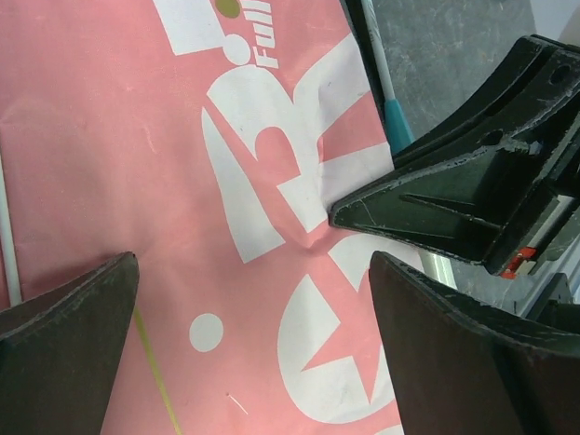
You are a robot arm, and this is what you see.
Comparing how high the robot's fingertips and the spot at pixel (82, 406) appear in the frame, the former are higher.
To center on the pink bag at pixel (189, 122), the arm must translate left.
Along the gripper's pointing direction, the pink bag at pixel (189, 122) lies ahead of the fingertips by 51mm.
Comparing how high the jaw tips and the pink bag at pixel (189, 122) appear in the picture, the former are lower.
